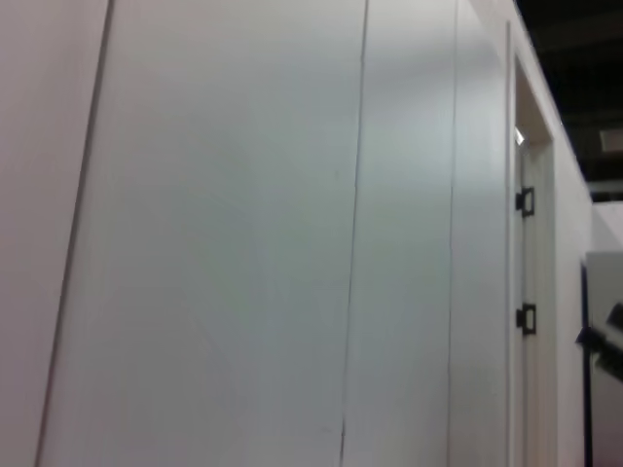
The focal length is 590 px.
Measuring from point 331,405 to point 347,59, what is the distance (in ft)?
1.003

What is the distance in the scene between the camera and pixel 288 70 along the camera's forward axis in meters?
0.460

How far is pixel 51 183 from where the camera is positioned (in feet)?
0.953

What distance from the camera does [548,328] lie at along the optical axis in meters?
1.288

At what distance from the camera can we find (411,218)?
658 mm

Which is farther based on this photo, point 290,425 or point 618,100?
point 618,100

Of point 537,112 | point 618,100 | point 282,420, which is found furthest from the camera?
point 618,100

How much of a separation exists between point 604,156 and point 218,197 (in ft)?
10.030

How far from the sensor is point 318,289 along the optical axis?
494mm

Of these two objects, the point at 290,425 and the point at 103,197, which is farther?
the point at 290,425

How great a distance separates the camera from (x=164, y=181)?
0.352m

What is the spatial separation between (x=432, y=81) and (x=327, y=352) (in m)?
0.383

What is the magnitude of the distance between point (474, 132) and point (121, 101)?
0.638 meters

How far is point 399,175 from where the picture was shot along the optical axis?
63.3cm

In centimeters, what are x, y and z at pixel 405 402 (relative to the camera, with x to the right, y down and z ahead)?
(10.7, 17.8, 63.8)

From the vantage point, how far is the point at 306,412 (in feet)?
1.556

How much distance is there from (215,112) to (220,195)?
5.4 cm

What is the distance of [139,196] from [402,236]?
1.184ft

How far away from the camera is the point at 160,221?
349mm

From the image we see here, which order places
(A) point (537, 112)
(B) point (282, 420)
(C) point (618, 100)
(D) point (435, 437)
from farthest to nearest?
1. (C) point (618, 100)
2. (A) point (537, 112)
3. (D) point (435, 437)
4. (B) point (282, 420)

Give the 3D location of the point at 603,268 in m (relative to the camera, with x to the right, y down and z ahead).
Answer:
(0.817, 0.088, 1.643)

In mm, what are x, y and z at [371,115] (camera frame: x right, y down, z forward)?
(65, -118, 578)

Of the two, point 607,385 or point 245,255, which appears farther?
point 607,385
